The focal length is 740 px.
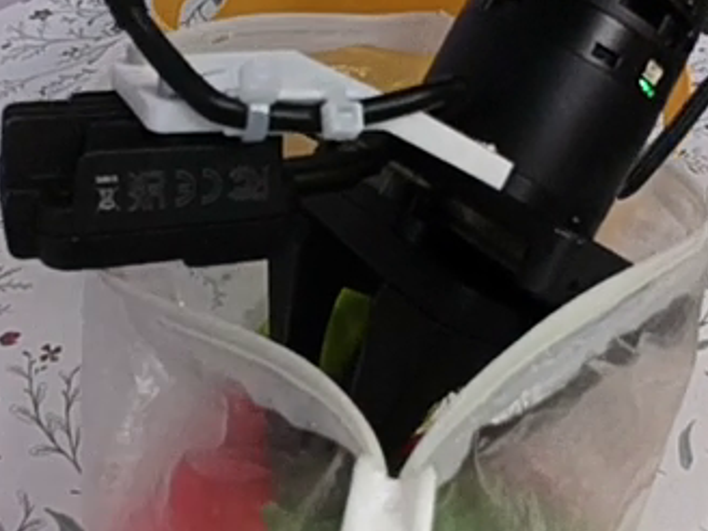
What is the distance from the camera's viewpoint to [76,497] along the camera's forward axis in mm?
319

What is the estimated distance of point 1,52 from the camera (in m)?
0.516

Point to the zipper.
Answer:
[549,337]

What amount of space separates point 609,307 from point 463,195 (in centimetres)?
4.1

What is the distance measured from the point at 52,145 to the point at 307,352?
3.76 inches

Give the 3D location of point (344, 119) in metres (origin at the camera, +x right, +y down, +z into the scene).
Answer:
(-0.002, -0.026, 0.130)

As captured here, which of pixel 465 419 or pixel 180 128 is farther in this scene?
pixel 180 128

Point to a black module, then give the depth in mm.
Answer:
[150, 188], 112 mm

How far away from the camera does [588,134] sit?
0.149 meters

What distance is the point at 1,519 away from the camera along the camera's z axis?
306 mm

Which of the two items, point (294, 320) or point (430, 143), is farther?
point (294, 320)

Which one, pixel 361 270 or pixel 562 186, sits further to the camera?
pixel 361 270

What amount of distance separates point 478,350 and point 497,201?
3.0 centimetres

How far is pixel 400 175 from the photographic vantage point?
159 mm

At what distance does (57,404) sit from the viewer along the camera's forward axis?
13.68 inches

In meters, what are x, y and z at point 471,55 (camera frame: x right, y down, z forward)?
(0.026, -0.047, 0.157)

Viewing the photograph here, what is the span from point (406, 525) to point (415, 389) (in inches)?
2.55

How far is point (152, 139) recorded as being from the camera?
118 mm

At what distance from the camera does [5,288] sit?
38.5 cm
